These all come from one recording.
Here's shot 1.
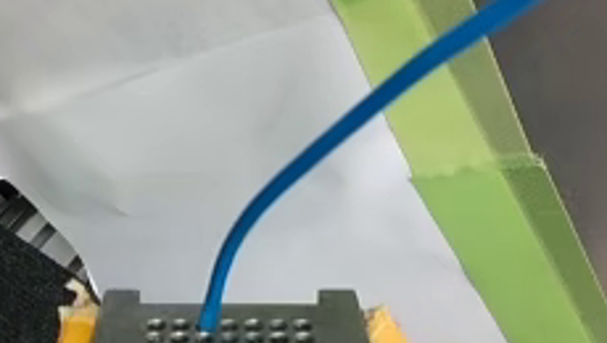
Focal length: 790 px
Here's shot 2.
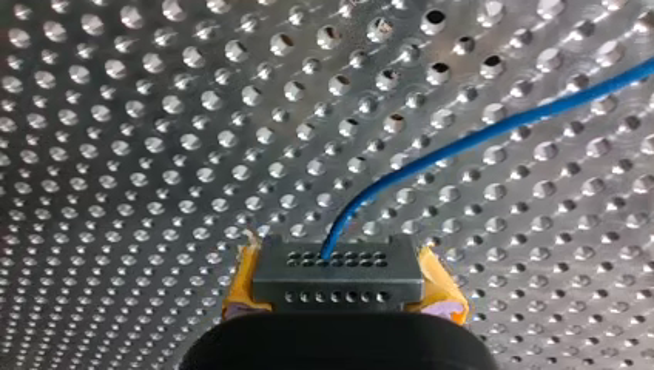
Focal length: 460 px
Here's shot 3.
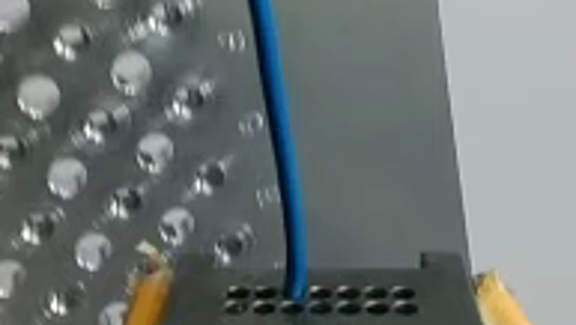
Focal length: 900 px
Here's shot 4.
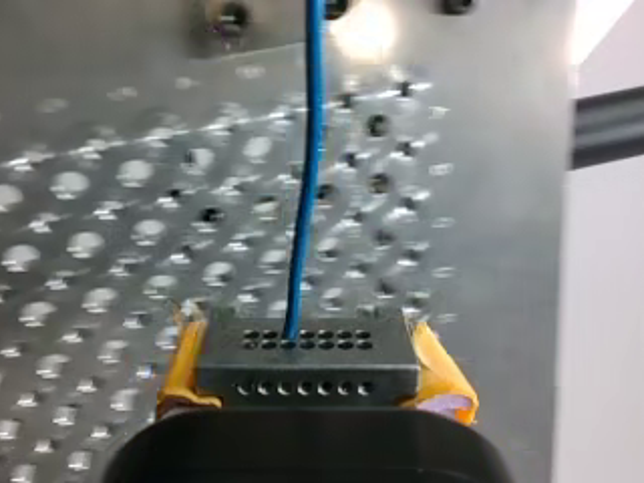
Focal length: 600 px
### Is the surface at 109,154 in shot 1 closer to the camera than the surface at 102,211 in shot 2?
No.

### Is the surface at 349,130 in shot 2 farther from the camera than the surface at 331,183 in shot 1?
No.

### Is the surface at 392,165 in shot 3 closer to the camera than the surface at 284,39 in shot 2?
No.

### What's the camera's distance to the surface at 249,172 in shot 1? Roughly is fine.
32 centimetres.

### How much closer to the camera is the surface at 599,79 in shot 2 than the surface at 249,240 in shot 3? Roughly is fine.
4 centimetres.

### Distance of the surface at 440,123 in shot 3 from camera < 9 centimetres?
No.

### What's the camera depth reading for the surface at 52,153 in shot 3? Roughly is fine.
20 centimetres.

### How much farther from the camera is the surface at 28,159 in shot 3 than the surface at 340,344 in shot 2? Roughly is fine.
12 centimetres.

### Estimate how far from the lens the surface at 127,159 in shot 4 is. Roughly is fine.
19 centimetres.

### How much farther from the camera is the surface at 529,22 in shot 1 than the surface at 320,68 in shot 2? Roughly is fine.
3 centimetres.

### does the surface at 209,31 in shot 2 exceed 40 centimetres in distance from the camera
No.

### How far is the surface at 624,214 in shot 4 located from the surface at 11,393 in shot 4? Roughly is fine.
27 centimetres.

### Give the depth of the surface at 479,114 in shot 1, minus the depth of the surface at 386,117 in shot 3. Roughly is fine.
3 centimetres.

